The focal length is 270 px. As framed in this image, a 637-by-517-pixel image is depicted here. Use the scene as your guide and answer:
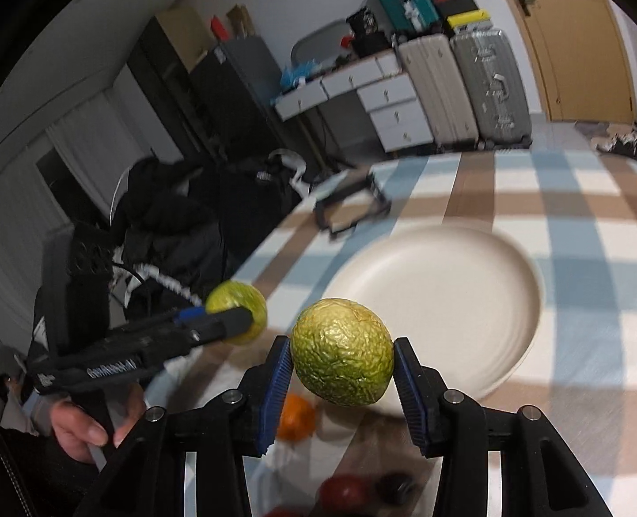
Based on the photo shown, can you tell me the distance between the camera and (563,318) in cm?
14.2

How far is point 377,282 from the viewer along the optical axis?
27.4 cm

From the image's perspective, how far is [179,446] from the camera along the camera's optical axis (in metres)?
0.062

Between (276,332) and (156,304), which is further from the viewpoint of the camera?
(156,304)

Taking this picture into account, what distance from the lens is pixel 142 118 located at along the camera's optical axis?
7.697 ft

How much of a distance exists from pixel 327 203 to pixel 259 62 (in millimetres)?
2049

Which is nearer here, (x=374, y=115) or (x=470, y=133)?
(x=470, y=133)

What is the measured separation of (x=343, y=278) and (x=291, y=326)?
0.080 m

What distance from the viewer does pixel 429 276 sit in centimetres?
24.6

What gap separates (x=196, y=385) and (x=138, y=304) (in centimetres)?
58.0

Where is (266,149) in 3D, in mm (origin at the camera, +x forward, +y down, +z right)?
(2047, -883, -429)

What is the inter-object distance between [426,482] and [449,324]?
125 millimetres

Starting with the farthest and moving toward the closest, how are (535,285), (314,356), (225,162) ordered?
(225,162)
(535,285)
(314,356)

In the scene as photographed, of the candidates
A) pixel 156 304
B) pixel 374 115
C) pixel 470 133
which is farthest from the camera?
pixel 374 115

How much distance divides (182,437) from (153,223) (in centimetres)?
77.3

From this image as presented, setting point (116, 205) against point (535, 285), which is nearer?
point (535, 285)

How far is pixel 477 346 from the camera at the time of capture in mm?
169

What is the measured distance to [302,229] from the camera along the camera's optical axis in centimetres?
47.8

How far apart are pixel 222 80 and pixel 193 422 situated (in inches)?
90.74

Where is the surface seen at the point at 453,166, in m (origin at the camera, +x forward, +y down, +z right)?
(0.403, -0.162, 0.226)

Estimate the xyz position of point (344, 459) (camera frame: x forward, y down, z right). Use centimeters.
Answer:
(15.4, 14.3, 1.6)

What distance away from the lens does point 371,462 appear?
0.475 feet

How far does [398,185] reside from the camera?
436 millimetres
